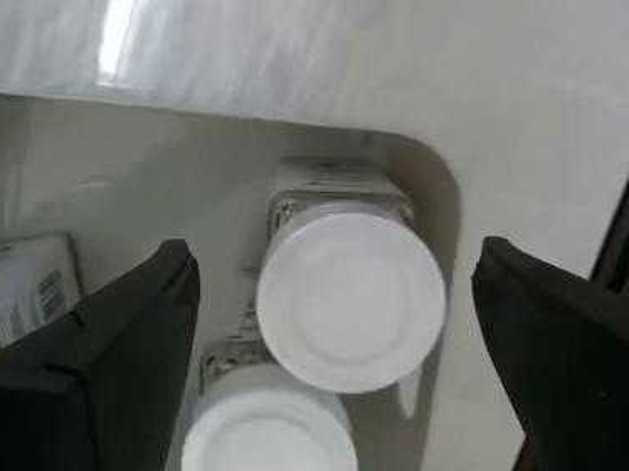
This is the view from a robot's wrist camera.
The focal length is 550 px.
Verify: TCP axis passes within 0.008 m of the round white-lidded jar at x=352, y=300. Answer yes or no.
no
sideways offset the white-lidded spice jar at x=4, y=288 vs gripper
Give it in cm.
left: 10.5 cm
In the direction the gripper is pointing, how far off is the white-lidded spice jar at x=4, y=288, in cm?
6.2 cm
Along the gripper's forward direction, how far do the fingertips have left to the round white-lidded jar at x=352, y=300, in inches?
0.7 in
